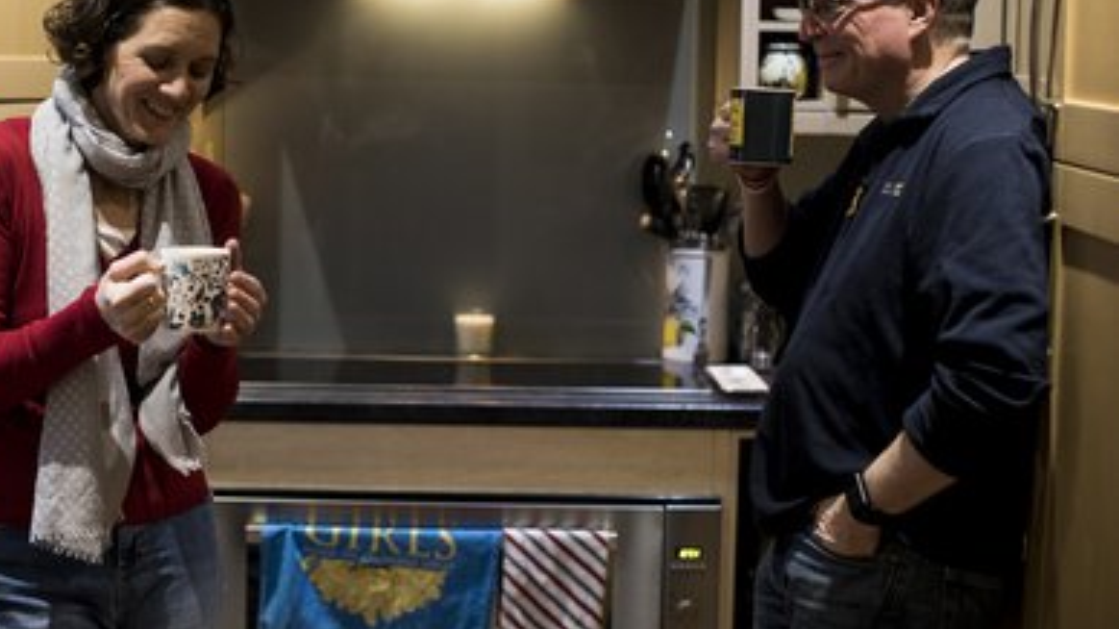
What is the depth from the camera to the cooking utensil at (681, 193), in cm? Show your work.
Edge pixels: (689, 142), (675, 233)
Real span parallel to the image plane ≈ 17.8 cm
Span in pixels = sqrt((689 - 675)^2 + (233 - 142)^2) = 92 px
Focal length ≈ 2040 px
Depth = focal length * real span / span in pixels = 2040 * 17.8 / 92 = 394.7 cm
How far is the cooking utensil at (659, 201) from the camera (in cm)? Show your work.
Edge pixels: (657, 151), (662, 238)
Real span parallel to the image plane ≈ 17.1 cm
Span in pixels = sqrt((662 - 657)^2 + (238 - 151)^2) = 87 px
Depth = focal length * real span / span in pixels = 2040 * 17.1 / 87 = 401.0 cm
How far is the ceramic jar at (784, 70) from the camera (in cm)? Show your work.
Edge pixels: (796, 43), (796, 97)
Real span parallel to the image plane ≈ 9.7 cm
Span in pixels = 97 - 43 = 54 px
Depth = focal length * real span / span in pixels = 2040 * 9.7 / 54 = 366.4 cm
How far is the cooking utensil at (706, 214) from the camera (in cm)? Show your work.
Edge pixels: (708, 184), (708, 239)
Real span parallel to the image plane ≈ 10.4 cm
Span in pixels = 239 - 184 = 55 px
Depth = focal length * real span / span in pixels = 2040 * 10.4 / 55 = 385.7 cm
